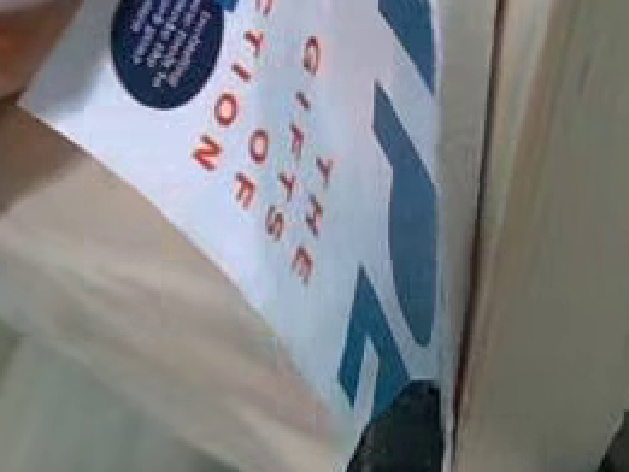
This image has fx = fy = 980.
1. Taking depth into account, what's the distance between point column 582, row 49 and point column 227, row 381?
20.0 cm
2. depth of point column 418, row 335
11.7 cm
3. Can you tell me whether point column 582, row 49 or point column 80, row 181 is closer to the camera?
point column 582, row 49
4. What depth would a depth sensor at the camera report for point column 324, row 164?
15.5 cm
